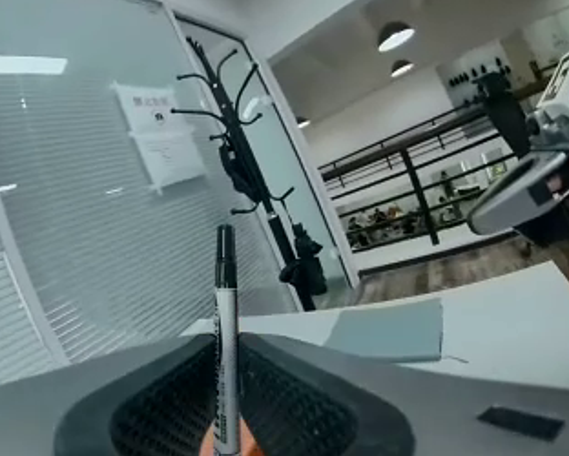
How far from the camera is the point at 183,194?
1064 mm

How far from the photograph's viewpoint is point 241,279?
124.5cm

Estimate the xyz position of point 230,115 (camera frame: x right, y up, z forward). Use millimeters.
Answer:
(-200, 437, 1001)

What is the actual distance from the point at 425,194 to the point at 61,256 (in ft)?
8.461

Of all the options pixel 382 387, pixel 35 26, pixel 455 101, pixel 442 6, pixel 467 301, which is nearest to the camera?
pixel 382 387

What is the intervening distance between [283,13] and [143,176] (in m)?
2.137

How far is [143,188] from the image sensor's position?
0.905m

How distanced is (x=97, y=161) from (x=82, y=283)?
0.411 meters

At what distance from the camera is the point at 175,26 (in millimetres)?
1275

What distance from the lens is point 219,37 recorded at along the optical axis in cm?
182.8

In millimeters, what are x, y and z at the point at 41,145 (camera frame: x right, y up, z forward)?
(-723, 242, 603)

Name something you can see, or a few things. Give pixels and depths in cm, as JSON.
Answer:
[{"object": "black pen", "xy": [223, 336], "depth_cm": 11.1}]

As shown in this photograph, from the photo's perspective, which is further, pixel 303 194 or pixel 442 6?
pixel 442 6

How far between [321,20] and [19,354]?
274.6 cm

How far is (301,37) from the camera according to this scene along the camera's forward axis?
2103 millimetres

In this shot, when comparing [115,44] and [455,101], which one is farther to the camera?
[455,101]

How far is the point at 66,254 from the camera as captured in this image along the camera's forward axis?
24.66 inches

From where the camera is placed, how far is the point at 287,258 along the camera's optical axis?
3.615 ft
